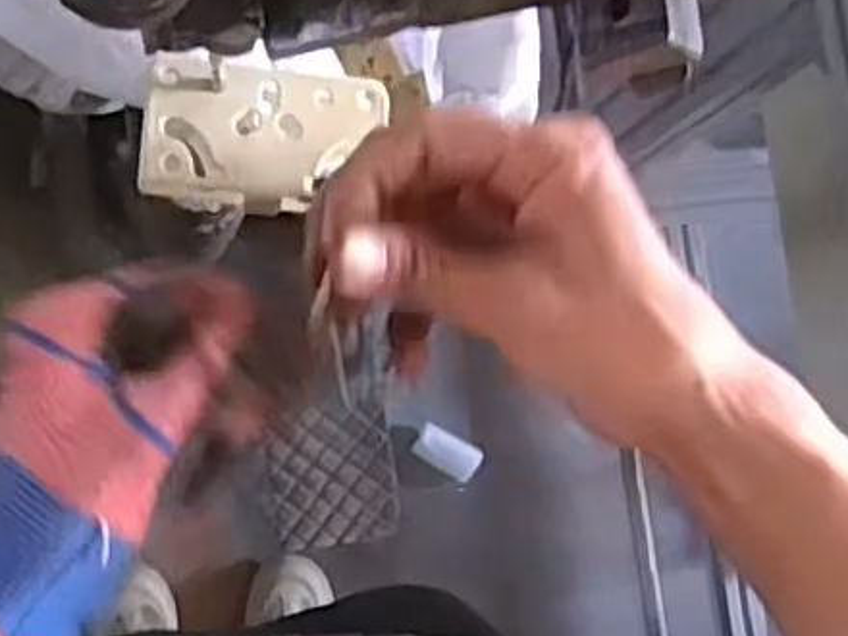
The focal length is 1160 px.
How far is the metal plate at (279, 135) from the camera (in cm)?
37.0
